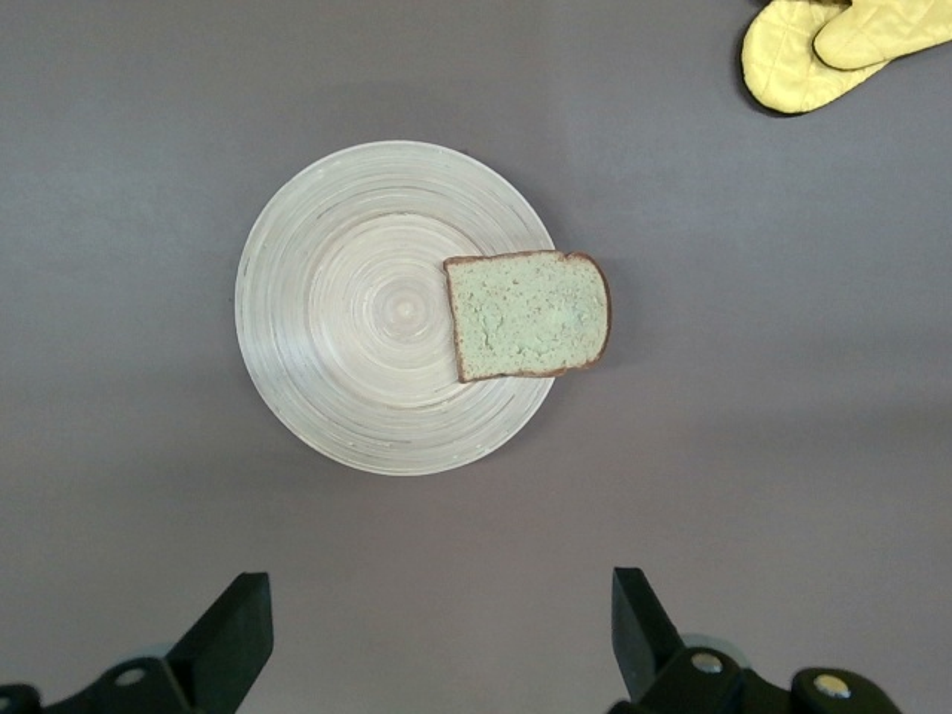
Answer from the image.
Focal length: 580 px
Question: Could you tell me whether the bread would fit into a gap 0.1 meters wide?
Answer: nope

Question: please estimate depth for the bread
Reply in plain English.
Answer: Depth: 0.506 meters.

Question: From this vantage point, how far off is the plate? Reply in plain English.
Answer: I'd estimate 0.548 meters.

